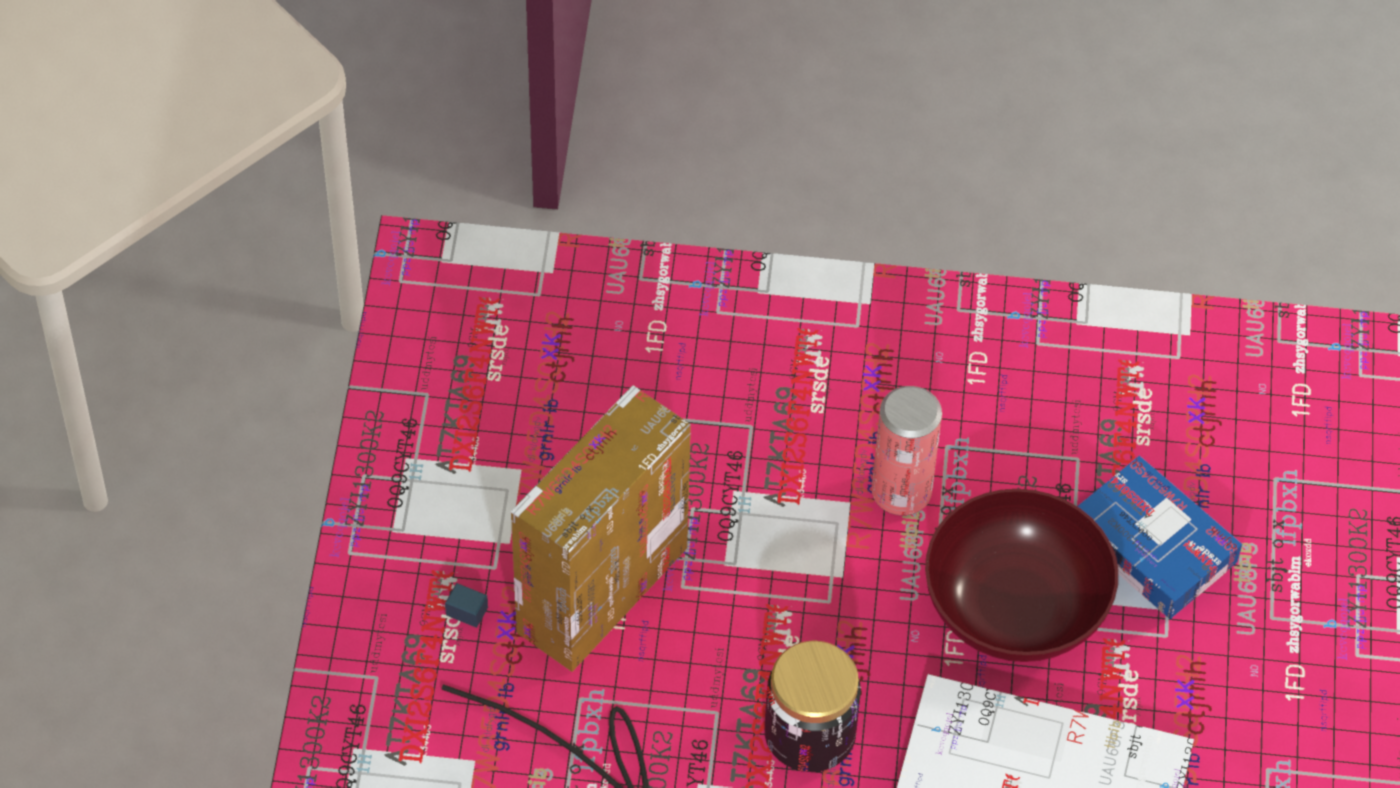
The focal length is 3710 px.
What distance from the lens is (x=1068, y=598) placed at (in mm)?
3211

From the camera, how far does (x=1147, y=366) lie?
3354 millimetres

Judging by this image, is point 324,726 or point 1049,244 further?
point 1049,244

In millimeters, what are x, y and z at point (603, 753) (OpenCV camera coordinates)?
(-81, 303, 3127)

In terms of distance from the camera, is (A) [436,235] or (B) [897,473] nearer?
(B) [897,473]

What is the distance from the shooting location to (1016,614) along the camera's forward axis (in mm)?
3204

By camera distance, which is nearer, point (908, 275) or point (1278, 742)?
point (1278, 742)

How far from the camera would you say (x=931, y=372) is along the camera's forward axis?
3347 millimetres

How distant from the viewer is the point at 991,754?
310.8 centimetres

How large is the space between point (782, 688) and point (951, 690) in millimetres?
171

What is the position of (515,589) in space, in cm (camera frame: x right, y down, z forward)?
(-15.6, 16.5, 312.7)

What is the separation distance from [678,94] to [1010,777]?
168.4 centimetres

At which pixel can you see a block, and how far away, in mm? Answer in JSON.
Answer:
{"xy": [466, 605], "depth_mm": 3176}

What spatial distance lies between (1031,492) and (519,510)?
473 mm

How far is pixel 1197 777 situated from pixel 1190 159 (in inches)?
61.94

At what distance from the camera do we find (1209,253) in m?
4.483

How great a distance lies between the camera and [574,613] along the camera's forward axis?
3094 mm

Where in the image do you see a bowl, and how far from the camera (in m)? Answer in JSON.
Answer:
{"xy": [1021, 574], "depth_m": 3.226}

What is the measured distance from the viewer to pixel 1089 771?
310.0 cm
